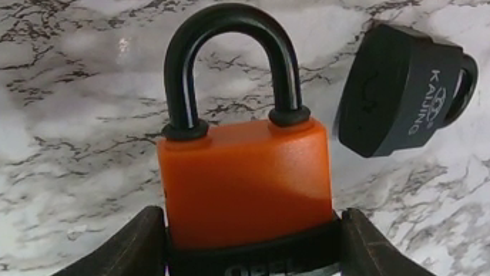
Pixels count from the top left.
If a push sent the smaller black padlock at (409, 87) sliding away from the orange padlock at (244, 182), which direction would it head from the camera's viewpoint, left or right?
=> Right
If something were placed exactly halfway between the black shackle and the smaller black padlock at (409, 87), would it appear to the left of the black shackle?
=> No
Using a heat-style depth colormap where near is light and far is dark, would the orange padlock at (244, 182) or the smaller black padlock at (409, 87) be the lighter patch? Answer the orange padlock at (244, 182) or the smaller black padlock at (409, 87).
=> The orange padlock
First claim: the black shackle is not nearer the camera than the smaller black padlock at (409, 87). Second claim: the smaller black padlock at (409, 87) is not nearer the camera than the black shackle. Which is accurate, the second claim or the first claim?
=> The second claim
